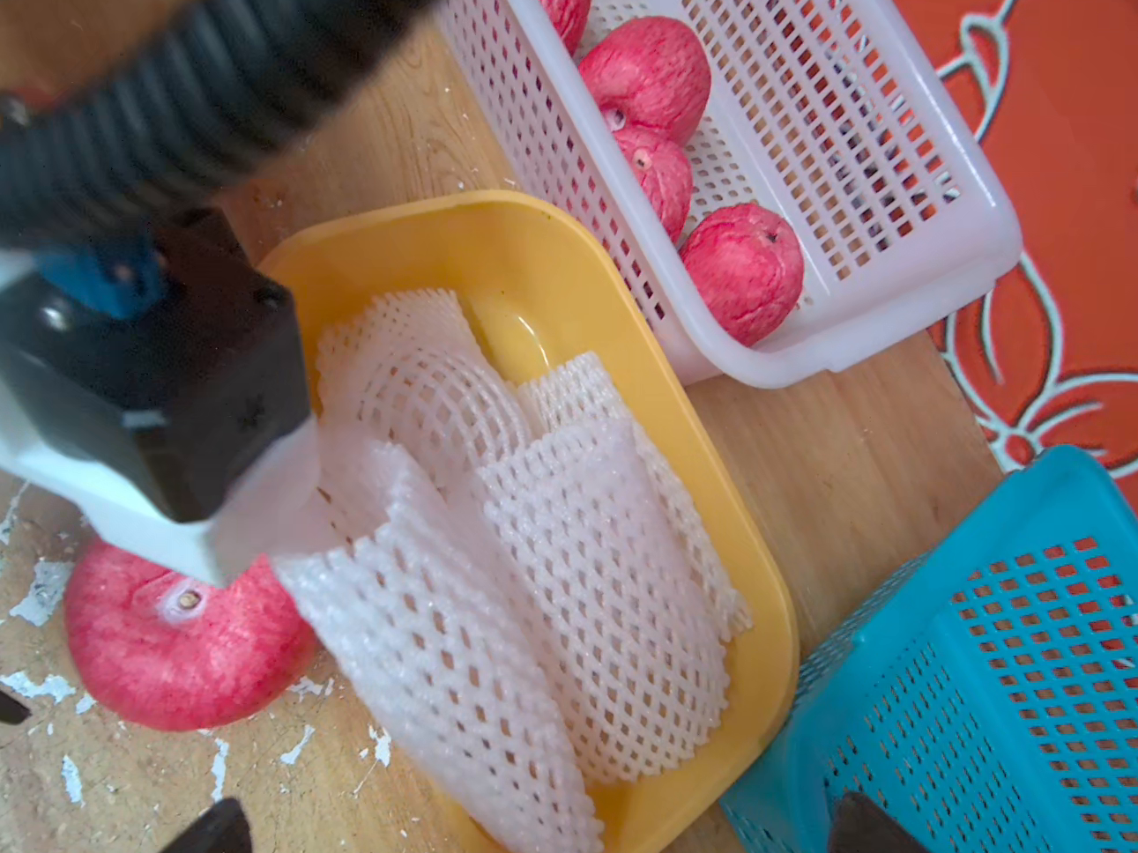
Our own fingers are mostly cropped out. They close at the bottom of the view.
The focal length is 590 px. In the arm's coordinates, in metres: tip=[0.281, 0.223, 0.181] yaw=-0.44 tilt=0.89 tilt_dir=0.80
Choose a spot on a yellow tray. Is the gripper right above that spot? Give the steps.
Yellow tray: at (539, 223)
Going straight down, the gripper lands at: (431, 783)
Error right in the image ≈ 0.036 m
Error up in the image ≈ 0.216 m
Image right, in the arm's axes = (cos(yaw), sin(yaw)) = (cos(-0.44), sin(-0.44)) = (0.905, -0.426)
Image up, in the arm's axes = (-sin(yaw), cos(yaw)) = (0.426, 0.905)
Move = error right * image right + error up * image up = 0.036 * (0.905, -0.426) + 0.216 * (0.426, 0.905) = (0.125, 0.180) m
Goal = tip + move = (0.281, 0.223) + (0.125, 0.180) = (0.406, 0.403) m
Distance to move = sqrt(0.125^2 + 0.180^2) = 0.219 m
Lined up (within 0.02 m)? 0.219 >= 0.02, so no
